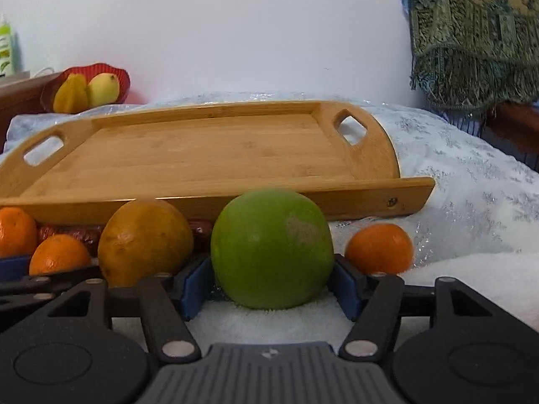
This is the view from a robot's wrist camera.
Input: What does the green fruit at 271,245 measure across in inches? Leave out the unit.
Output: 1.8
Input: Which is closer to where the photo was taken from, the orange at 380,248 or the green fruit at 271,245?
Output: green fruit
